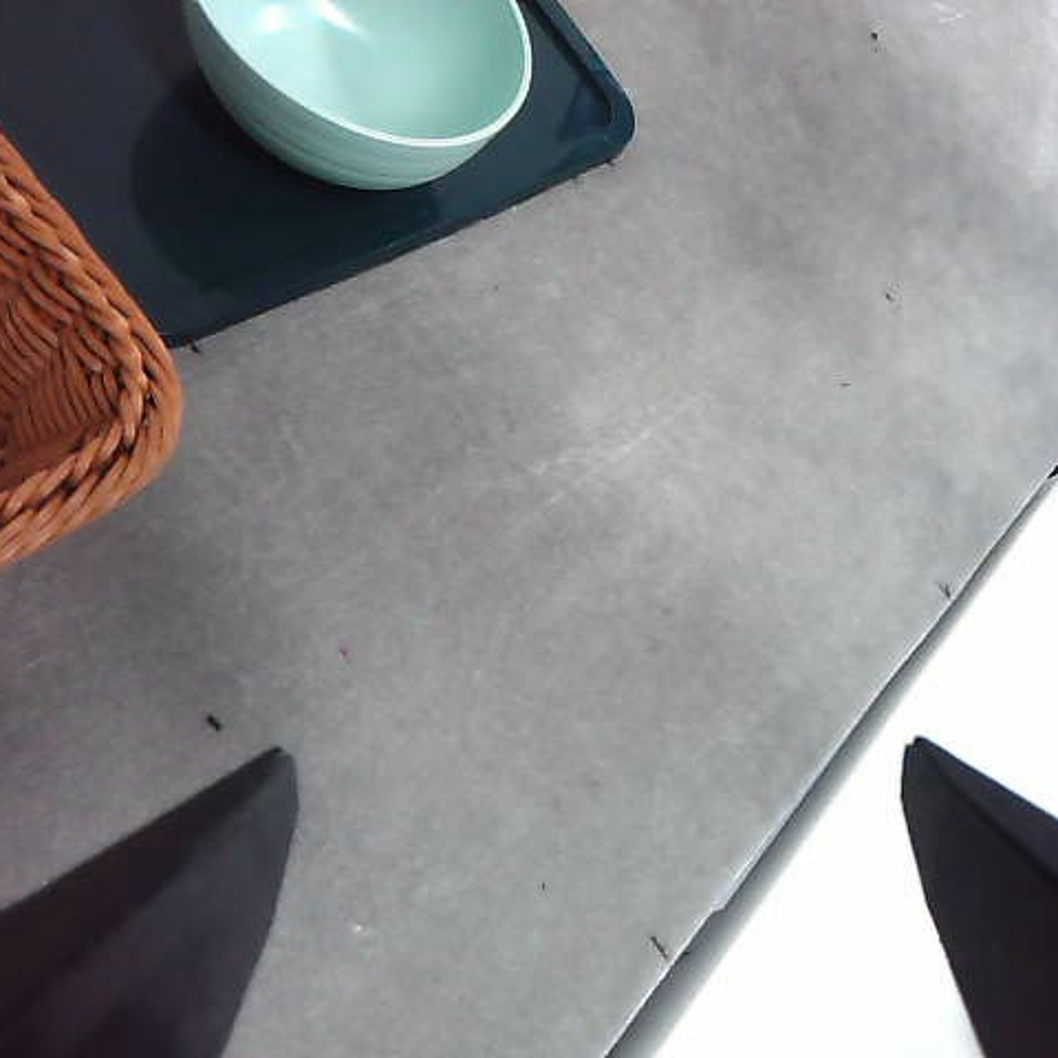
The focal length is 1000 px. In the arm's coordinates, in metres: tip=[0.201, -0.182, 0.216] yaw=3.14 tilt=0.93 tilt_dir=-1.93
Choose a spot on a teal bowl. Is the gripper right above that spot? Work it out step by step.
Teal bowl: pixel (373, 93)
Spot straight below the gripper: (308, 941)
Offset right in the picture: about -0.020 m, ignoring height (the point only appears right of the landing spot because of the viewpoint)
Offset up in the picture: about 0.306 m
Picture right, in the arm's axes = (cos(yaw), sin(yaw)) = (cos(3.14), sin(3.14)) = (-1.000, 0.002)
Picture up, in the arm's axes = (-sin(yaw), cos(yaw)) = (-0.002, -1.000)
Move = offset right * picture right + offset up * picture up = -0.020 * (-1.000, 0.002) + 0.306 * (-0.002, -1.000) = (0.019, -0.306) m
Goal = tip + move = (0.201, -0.182) + (0.019, -0.306) = (0.220, -0.488) m
Distance to move = sqrt(0.019^2 + (-0.306)^2) = 0.307 m
Lined up (within 0.02 m)? 0.307 >= 0.02, so no
